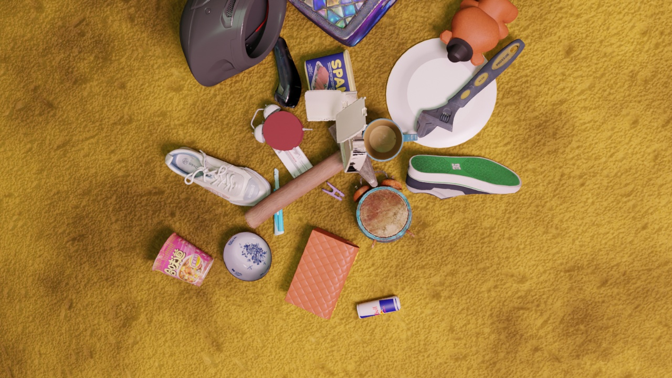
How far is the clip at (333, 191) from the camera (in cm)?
106.8
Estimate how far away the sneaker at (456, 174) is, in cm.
100.6
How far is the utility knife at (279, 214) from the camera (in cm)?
108.8
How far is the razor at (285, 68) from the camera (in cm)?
103.7
